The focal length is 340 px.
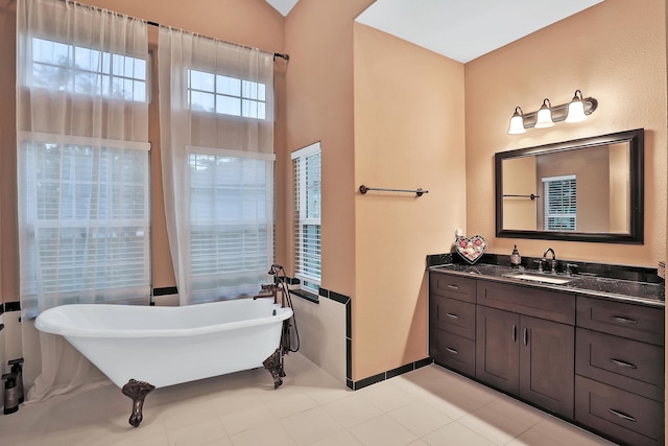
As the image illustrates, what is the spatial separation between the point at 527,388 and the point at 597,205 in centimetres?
140

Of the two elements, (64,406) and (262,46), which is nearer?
(64,406)

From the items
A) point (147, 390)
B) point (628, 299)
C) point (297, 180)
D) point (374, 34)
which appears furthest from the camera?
point (297, 180)

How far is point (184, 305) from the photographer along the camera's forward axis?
9.58 feet

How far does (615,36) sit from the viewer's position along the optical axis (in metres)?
2.32

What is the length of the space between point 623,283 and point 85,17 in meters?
4.36

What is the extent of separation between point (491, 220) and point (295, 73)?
2.38 m

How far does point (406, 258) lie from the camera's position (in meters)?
2.86

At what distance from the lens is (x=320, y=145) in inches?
117

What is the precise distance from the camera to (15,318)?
2.52 meters

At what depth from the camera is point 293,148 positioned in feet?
11.2

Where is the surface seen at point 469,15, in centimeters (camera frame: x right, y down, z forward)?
(102, -157, 254)

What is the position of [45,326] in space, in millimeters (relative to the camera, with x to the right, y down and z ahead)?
(-1769, 633, 2061)

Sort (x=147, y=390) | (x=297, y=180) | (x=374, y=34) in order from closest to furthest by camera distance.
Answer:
(x=147, y=390)
(x=374, y=34)
(x=297, y=180)

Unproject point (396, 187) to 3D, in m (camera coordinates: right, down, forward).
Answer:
(0.52, -0.30, 2.80)

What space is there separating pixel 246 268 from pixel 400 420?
6.03 ft

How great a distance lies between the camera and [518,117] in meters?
2.80

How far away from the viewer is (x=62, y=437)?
6.64ft

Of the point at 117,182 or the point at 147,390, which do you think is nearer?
the point at 147,390

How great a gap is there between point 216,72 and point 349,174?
64.7 inches

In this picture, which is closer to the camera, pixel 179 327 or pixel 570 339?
pixel 570 339

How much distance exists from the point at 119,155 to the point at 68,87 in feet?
1.92

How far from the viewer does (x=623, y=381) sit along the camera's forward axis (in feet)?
6.04
